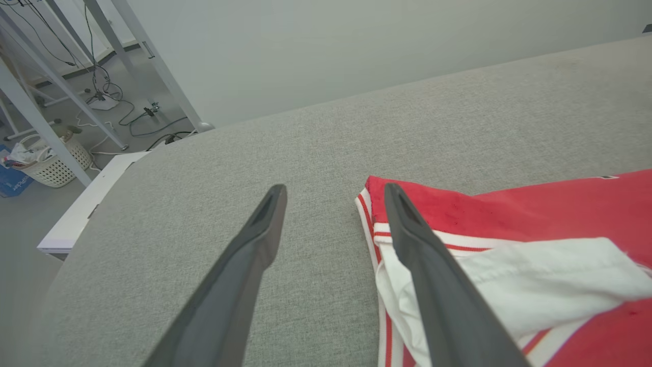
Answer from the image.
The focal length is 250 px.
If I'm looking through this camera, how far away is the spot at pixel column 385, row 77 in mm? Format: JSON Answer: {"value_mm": 588}
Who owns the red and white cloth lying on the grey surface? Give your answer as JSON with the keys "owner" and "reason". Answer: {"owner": null, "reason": "I can't tell who owns the cloth from a photo"}
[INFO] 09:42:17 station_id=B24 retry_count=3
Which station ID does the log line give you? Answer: The log line gives the station ID as B24.
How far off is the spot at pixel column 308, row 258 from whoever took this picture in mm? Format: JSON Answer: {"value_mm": 209}
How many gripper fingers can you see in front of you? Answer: I can see two gripper fingers.
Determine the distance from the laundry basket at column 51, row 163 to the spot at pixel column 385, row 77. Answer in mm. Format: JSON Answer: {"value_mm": 1383}
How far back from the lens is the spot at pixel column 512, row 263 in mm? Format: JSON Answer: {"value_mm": 144}
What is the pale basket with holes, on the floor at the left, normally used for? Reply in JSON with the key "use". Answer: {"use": "holding and carrying loose items"}
